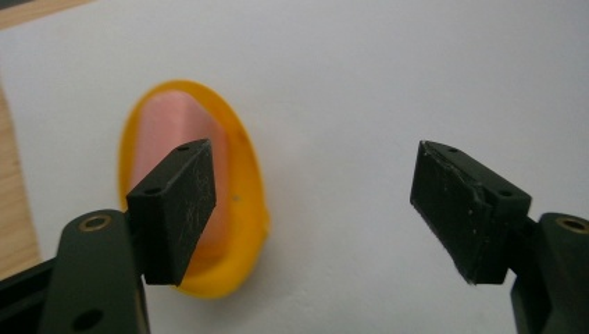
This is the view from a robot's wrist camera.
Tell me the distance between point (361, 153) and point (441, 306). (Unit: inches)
4.4 in.
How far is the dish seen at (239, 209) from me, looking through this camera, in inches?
7.1 in.
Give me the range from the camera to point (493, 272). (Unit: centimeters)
7.7 cm.
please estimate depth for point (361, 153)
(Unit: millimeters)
229 mm.
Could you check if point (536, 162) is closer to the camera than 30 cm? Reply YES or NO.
YES.
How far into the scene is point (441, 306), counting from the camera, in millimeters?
183 mm.
